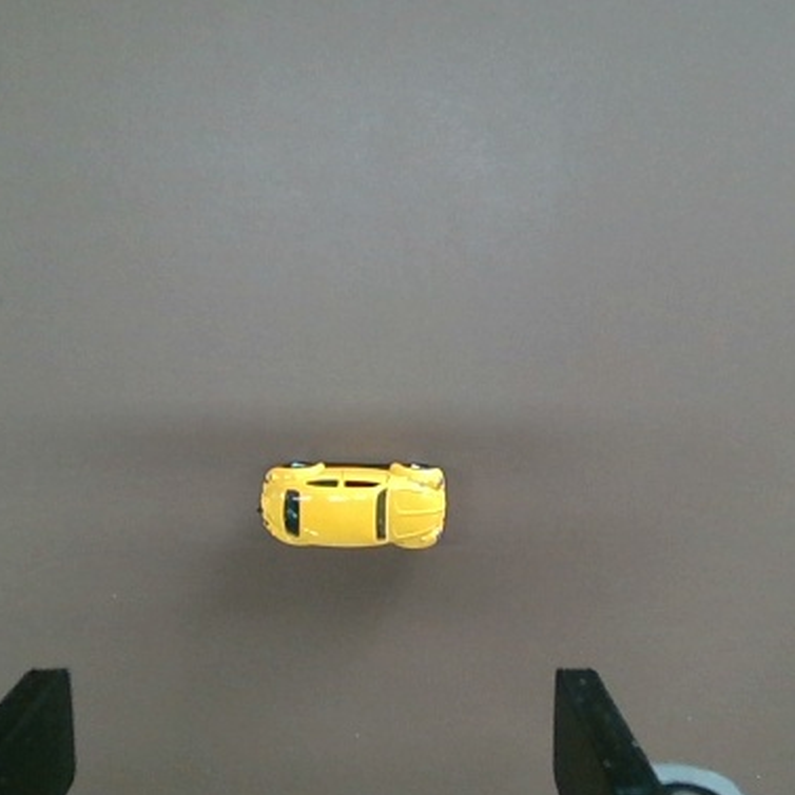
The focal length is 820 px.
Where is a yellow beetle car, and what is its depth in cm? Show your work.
Pixel: (315, 505)
Endpoints: (260, 503), (443, 507)
Span in the image = √((443 − 260)² + (507 − 503)²) = 183 px
True span ≈ 10.4 cm
Depth = focal length × true span ÷ span in the image = 820 × 10.4 ÷ 183 = 46.6 cm
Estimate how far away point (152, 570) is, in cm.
49.3
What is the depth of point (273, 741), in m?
0.505
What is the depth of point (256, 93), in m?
0.458
